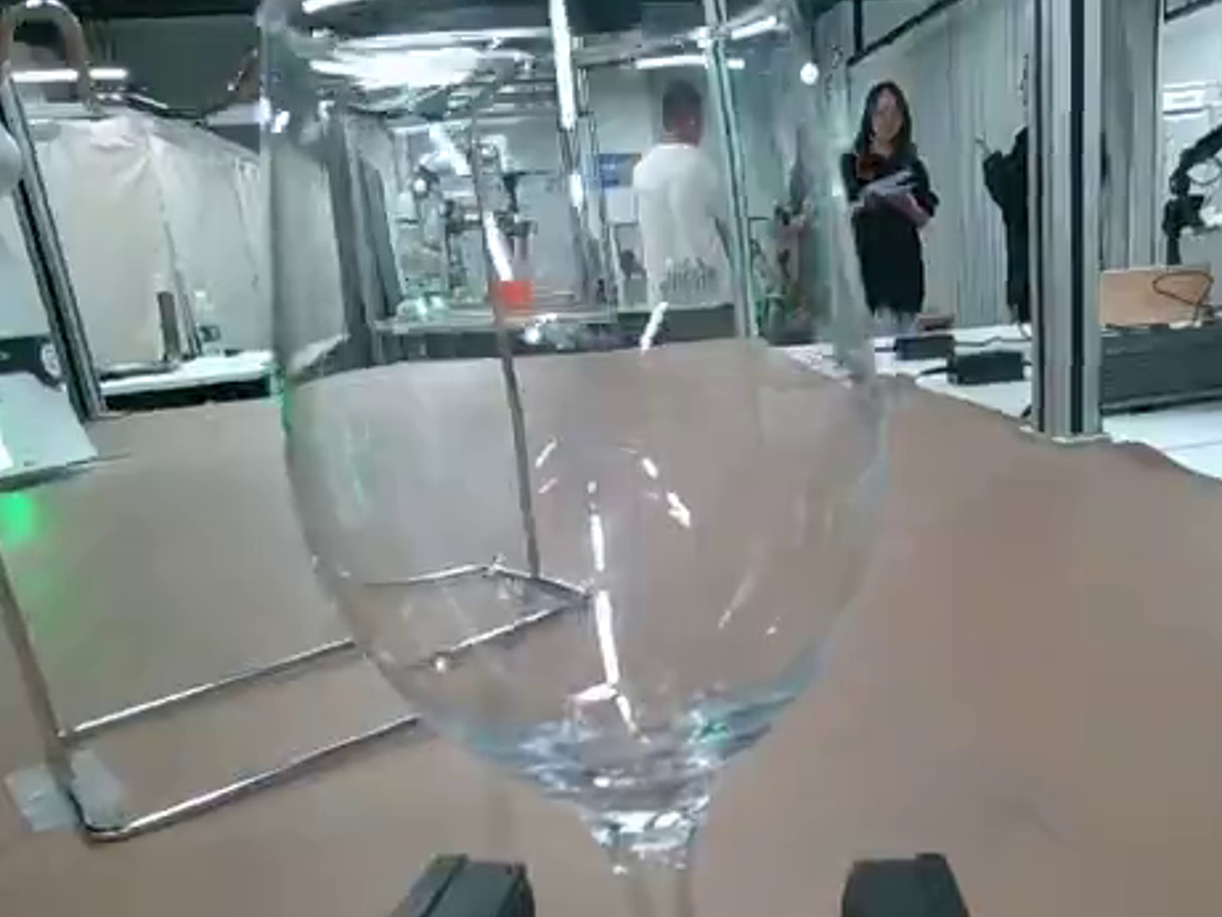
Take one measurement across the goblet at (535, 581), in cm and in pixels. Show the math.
True size ≈ 6.6 cm
Endpoints: (332, 591), (862, 566)
Size in pixels = √((862 − 332)² + (591 − 566)²) = 531 px
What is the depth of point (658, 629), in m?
0.121
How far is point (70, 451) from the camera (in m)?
1.099
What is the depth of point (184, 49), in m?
6.347
